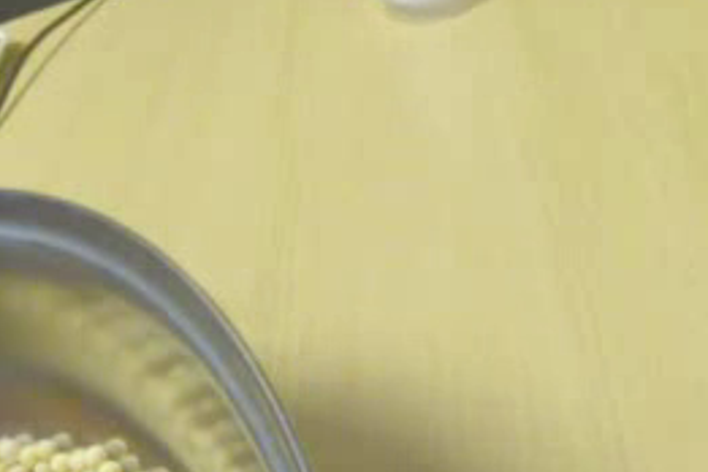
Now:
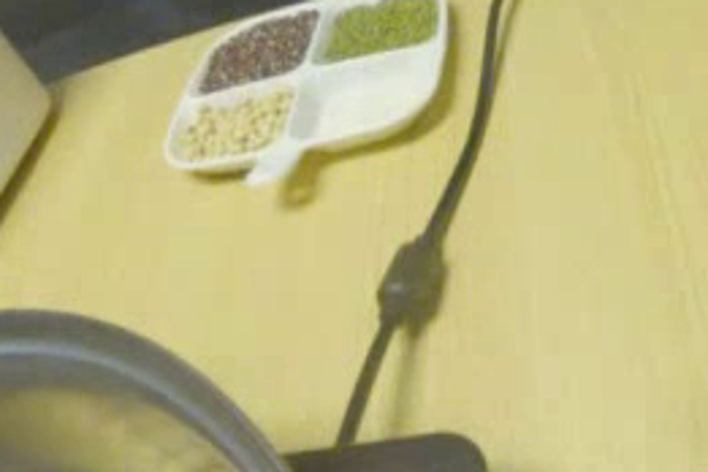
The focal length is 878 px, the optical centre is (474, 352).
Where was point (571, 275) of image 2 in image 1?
out of view
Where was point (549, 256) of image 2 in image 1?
out of view
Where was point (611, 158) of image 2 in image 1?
[27, 179]
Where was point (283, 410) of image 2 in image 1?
out of view
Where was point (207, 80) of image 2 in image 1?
out of view
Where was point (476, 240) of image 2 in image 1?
out of view
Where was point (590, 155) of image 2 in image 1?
[17, 177]
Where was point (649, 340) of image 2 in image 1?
out of view
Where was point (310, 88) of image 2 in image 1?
out of view
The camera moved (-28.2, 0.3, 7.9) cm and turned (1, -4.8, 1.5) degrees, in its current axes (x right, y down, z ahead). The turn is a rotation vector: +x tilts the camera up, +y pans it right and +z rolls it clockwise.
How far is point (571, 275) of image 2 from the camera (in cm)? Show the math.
In image 1: out of view, so can't triangulate
Depth by eye ≈ 35.2 cm
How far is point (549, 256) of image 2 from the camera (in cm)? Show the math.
In image 1: out of view, so can't triangulate
Depth by eye ≈ 36.2 cm
